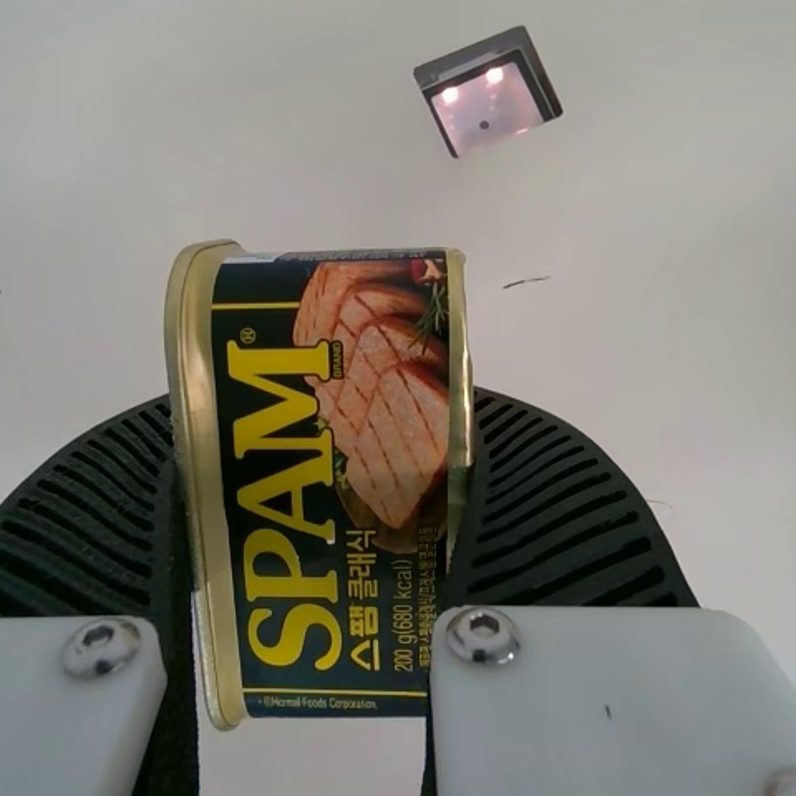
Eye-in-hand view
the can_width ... 5 centimeters
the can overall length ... 8 centimeters
